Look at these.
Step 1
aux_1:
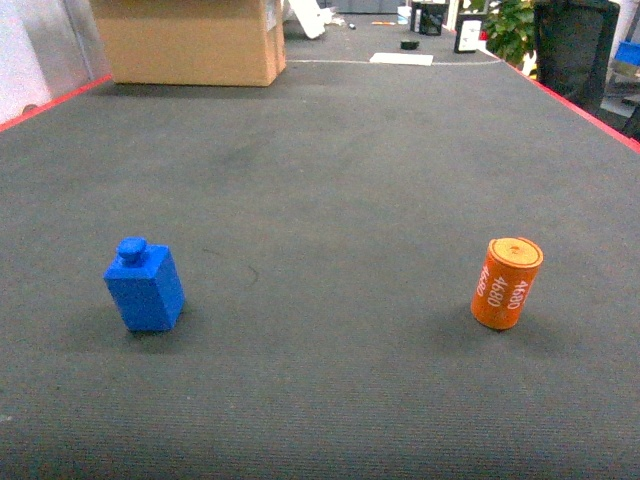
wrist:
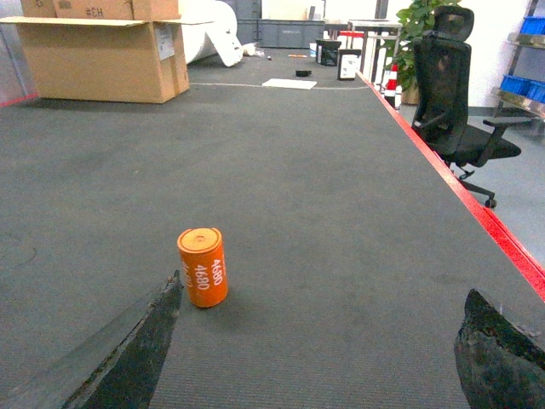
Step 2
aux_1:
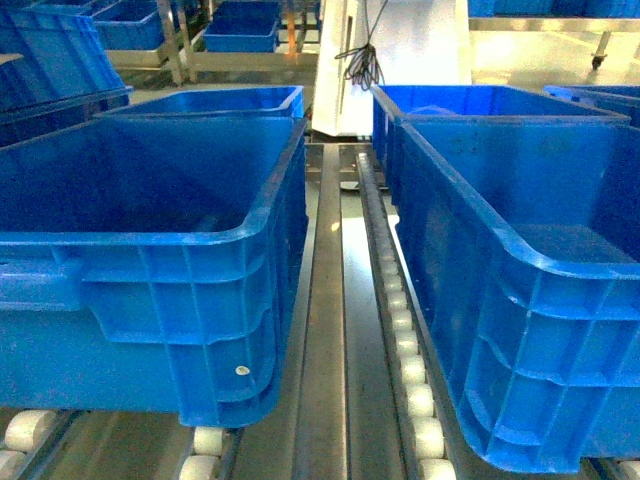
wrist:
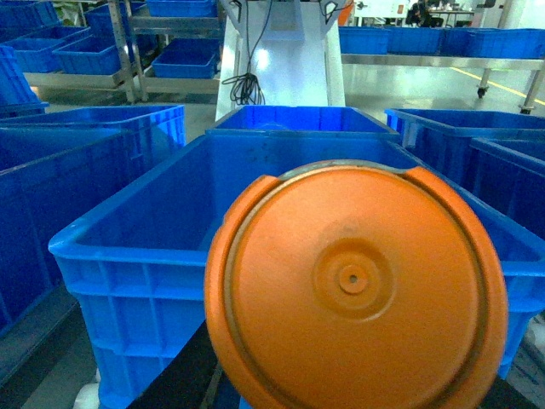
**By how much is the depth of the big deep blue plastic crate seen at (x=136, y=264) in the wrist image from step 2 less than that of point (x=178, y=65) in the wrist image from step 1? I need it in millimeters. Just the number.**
1036

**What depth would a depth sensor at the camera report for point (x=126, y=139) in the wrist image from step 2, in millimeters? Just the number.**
616

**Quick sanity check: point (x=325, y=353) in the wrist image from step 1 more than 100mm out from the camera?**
yes

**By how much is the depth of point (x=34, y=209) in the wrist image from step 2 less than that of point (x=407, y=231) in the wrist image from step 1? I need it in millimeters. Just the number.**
132

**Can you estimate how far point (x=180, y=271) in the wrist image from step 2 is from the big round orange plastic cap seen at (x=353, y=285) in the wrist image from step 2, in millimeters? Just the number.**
161

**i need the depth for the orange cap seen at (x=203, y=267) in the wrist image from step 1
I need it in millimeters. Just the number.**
349

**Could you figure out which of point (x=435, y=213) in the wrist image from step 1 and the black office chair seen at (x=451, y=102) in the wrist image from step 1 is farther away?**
black office chair seen at (x=451, y=102) in the wrist image from step 1

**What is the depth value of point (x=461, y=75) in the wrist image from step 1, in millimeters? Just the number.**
1674

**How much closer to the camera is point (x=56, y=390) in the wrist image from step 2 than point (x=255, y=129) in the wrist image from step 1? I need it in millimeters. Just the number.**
633

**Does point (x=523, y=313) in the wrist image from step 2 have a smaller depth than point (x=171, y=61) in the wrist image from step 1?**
yes

